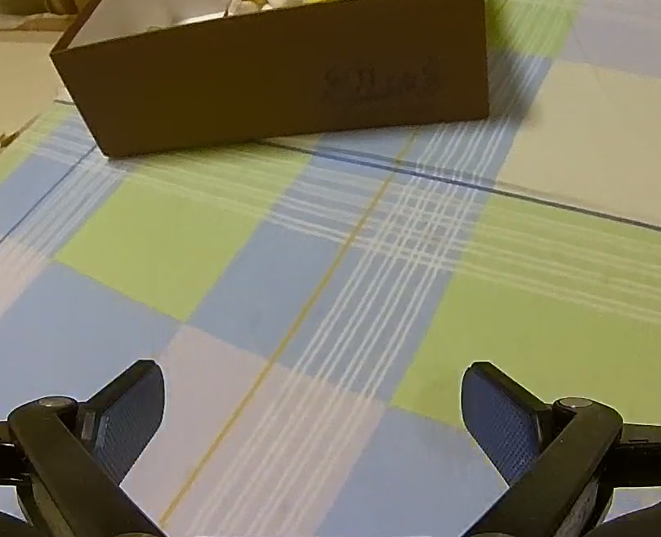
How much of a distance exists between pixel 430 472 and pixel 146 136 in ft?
1.199

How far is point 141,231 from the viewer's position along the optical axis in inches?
18.11

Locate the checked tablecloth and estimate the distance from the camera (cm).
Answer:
(479, 249), 38.9 cm

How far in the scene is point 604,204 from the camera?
15.32 inches

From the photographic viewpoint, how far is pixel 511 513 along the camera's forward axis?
66 mm

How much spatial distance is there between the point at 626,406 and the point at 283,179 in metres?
0.297

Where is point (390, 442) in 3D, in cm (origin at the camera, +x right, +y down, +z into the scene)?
(3.2, 9.3, 31.6)

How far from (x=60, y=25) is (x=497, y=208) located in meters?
1.455

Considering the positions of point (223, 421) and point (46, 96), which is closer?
point (223, 421)

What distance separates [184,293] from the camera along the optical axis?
1.349 feet

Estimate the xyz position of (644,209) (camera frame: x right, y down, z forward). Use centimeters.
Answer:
(21.5, -3.7, 37.8)

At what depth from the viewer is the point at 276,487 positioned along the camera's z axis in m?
0.309

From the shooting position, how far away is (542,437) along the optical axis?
0.093 m

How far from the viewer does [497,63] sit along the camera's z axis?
507mm

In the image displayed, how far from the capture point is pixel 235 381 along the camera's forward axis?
35.9 cm

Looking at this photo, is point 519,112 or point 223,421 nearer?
point 223,421

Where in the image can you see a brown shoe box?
(291, 69)

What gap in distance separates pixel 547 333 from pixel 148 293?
0.266 meters

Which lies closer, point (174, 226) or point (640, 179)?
point (640, 179)
